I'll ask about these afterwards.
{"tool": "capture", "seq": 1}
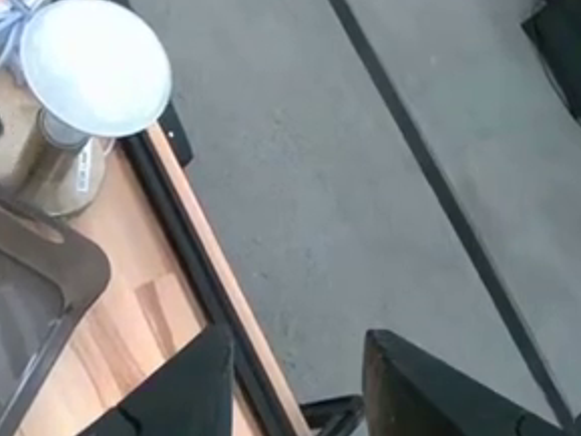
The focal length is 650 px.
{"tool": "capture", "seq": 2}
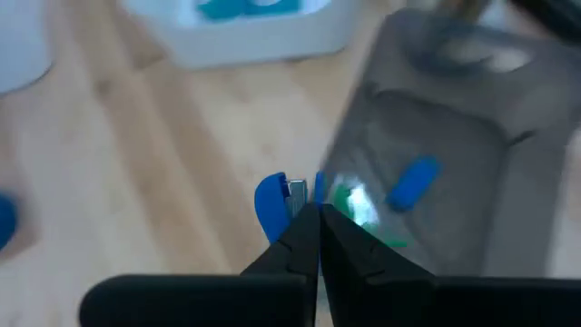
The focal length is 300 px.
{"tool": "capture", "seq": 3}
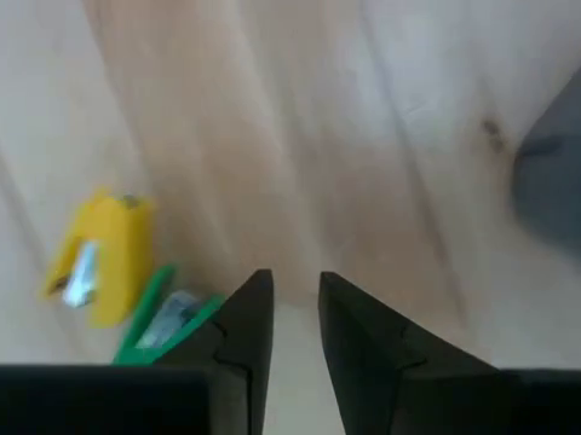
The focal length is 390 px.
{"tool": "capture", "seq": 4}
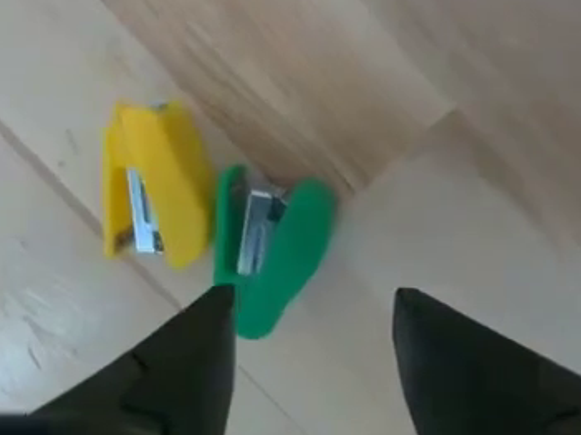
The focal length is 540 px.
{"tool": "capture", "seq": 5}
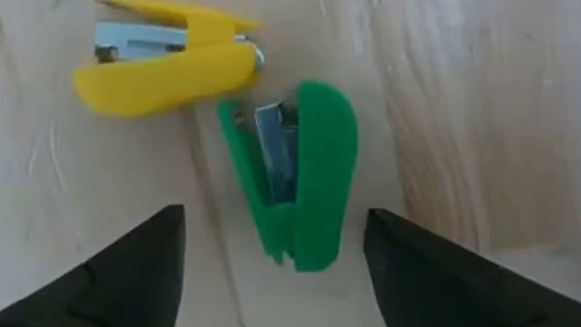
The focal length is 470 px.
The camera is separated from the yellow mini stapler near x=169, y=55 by 0.3 ft.
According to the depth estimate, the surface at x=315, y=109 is 0.3 ft from the camera.
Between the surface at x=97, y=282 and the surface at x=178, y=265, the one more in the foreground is the surface at x=97, y=282.
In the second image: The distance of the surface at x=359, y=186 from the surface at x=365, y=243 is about 0.6 ft.
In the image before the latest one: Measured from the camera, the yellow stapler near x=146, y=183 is 0.4 ft away.
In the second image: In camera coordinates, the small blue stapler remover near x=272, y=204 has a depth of 0.4 ft.
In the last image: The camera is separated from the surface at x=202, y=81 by 0.3 ft.
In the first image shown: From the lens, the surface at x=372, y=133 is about 7.0 ft away.
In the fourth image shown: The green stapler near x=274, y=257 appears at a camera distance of 0.4 ft.
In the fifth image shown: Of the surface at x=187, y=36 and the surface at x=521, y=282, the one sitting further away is the surface at x=187, y=36.
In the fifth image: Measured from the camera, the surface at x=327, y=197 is 0.3 ft away.
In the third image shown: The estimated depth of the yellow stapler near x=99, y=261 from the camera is 0.3 ft.
